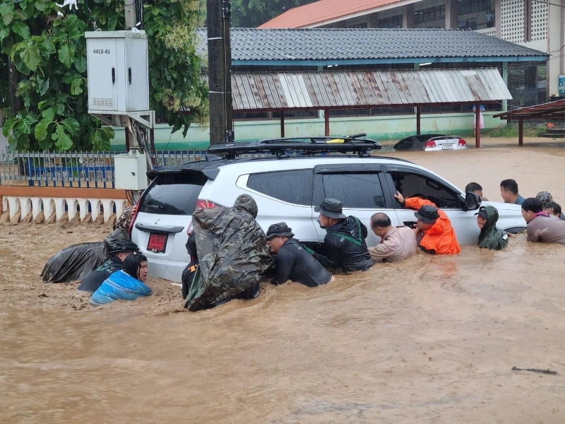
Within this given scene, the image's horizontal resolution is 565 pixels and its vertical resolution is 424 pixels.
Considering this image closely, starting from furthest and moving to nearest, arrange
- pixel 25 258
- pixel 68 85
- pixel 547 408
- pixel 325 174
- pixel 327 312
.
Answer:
pixel 68 85, pixel 25 258, pixel 325 174, pixel 327 312, pixel 547 408

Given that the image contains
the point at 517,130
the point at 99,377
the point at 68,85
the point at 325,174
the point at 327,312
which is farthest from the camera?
the point at 517,130

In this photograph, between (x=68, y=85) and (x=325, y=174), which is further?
(x=68, y=85)

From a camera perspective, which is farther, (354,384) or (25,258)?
(25,258)

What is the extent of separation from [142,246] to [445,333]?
3.02m

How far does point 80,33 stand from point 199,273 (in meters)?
9.27

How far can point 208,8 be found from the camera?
948 centimetres

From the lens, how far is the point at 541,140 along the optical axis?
30188 mm

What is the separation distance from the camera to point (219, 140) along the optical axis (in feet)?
31.7

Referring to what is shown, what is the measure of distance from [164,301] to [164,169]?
1.30m

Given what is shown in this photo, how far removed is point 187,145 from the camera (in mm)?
26906

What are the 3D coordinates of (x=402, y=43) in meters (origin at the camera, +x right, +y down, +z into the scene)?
(5.45, -7.68, 32.00)

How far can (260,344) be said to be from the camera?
5457 millimetres

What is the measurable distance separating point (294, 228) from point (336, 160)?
971 millimetres

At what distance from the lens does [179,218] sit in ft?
21.5

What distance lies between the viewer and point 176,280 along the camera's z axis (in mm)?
6586

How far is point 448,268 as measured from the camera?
24.4 feet

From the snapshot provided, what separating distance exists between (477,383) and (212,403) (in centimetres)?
167

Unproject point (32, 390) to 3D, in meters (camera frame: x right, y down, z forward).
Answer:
(-1.64, 1.17, 4.61)

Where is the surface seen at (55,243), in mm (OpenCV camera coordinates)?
(-3544, 491, 10961)

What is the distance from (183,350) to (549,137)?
1140 inches

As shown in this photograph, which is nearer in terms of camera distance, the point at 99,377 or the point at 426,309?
the point at 99,377

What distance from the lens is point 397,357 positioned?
5016mm
